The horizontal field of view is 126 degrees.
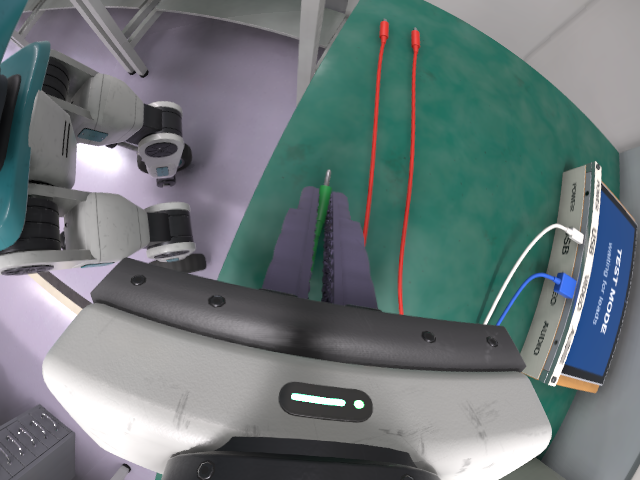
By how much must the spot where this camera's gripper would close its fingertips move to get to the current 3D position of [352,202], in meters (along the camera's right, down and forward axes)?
(0.028, -0.010, 0.059)

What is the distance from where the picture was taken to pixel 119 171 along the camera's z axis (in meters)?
1.007

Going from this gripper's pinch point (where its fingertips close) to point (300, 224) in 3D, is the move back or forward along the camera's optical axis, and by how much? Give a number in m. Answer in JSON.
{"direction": "back", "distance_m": 0.064}

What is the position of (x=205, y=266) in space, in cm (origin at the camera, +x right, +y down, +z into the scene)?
(-38.3, 8.9, 92.4)

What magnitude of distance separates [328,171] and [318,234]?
47 mm

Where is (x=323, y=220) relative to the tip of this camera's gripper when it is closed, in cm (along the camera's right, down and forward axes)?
(0.1, 1.1, -0.1)

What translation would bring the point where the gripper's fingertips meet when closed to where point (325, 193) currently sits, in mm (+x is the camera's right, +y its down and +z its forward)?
(2, -8, -1)

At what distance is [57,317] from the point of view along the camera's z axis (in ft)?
3.056

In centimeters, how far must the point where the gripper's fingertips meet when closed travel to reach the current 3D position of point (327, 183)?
1.7

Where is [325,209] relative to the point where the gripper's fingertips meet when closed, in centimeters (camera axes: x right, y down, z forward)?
(0.2, 0.3, -0.1)

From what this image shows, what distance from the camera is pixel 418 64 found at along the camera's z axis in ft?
0.935

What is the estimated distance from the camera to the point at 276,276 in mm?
103

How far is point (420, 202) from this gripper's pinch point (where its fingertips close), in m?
0.117

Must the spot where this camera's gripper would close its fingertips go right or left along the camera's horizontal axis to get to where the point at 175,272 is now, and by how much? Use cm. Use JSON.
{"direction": "left", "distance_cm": 4.3}

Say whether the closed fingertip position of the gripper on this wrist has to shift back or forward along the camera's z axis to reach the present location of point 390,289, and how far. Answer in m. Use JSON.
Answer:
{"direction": "forward", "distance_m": 0.057}

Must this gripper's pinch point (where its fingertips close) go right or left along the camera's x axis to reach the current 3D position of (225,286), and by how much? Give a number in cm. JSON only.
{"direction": "left", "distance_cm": 2.8}

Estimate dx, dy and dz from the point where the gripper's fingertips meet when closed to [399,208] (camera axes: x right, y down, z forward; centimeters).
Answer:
(7.4, -0.5, 6.3)

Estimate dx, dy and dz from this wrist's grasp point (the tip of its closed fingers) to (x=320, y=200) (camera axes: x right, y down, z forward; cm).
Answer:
(-0.1, -0.3, -0.1)
